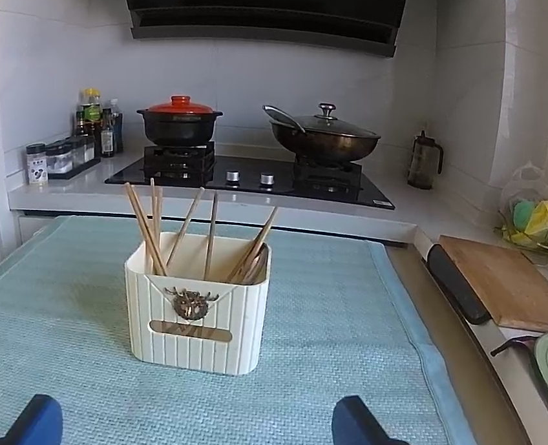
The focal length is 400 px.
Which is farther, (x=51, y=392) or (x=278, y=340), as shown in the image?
(x=278, y=340)

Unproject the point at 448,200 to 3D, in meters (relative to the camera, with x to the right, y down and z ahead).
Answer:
(0.552, -0.086, 1.172)

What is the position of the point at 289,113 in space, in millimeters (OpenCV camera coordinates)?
(65, -385, 1369)

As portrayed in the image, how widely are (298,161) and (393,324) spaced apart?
637 millimetres

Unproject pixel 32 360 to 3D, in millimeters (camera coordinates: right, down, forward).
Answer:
(-295, 166, 402)

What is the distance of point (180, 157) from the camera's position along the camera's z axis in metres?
1.093

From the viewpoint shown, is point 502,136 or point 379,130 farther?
point 379,130

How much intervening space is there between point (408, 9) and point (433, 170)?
591mm

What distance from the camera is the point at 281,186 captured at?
103.9 cm

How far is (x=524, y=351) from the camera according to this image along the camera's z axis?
43.4 cm

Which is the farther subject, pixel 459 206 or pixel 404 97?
pixel 404 97

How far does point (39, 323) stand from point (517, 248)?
99.9cm

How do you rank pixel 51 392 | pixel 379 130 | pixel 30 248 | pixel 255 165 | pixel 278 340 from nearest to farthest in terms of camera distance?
pixel 51 392, pixel 278 340, pixel 30 248, pixel 255 165, pixel 379 130

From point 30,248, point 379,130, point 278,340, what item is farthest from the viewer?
point 379,130

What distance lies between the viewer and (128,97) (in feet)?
4.370

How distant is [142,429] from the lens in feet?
1.105

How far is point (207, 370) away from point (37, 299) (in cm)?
31.1

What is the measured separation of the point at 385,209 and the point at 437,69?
0.682 metres

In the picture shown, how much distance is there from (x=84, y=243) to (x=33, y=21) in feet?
2.300

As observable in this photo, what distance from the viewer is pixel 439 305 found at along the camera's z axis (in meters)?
0.670

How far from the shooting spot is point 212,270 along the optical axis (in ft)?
1.704

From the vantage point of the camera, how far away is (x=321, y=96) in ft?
4.425

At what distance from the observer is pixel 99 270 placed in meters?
0.638
